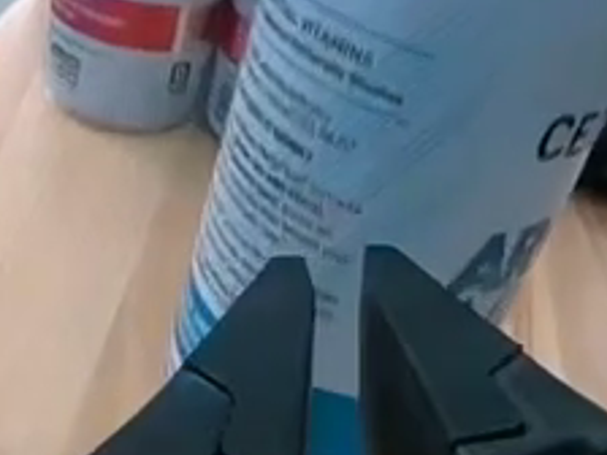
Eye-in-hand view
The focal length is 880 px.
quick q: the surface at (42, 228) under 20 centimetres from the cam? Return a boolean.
false
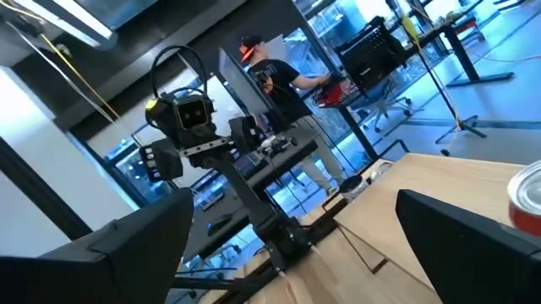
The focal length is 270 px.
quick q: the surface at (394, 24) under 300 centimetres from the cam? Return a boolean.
true
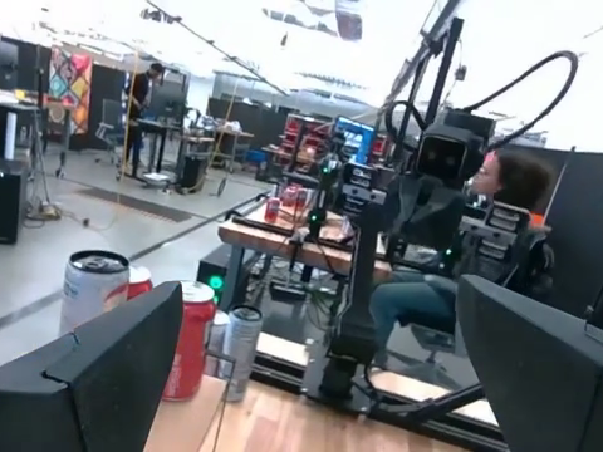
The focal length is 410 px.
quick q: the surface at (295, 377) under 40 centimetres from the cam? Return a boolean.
false
